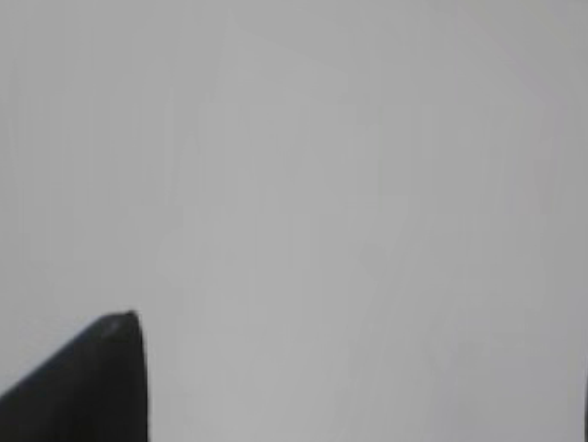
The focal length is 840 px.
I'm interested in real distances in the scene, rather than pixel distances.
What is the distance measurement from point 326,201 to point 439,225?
0.175ft

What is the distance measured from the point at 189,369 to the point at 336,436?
0.07 m

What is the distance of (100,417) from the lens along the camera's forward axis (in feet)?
0.34

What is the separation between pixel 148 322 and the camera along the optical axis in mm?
360

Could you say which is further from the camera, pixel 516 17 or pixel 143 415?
pixel 516 17

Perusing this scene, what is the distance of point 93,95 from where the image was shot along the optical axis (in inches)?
16.76

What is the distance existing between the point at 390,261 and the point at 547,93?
0.13m

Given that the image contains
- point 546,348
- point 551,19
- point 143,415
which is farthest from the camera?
point 551,19

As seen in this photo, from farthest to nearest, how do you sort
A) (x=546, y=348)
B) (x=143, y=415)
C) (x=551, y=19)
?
1. (x=551, y=19)
2. (x=546, y=348)
3. (x=143, y=415)

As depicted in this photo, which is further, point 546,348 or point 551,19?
point 551,19

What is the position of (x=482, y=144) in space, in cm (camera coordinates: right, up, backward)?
(9.3, 3.7, -40.6)

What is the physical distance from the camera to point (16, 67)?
436 mm

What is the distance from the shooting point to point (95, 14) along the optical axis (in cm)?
45.7

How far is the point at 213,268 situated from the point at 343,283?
0.187 ft

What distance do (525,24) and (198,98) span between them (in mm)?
184

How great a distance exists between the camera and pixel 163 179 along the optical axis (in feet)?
1.30

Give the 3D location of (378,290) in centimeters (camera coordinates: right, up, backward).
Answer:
(3.6, -3.0, -36.4)

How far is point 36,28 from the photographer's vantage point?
45.1 cm

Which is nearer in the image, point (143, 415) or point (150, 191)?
point (143, 415)

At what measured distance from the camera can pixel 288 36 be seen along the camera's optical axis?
447mm

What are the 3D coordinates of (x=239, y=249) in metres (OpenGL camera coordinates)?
(-0.024, -0.012, -0.376)

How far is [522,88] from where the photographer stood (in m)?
0.43

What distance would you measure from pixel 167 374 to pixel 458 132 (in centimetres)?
17.9
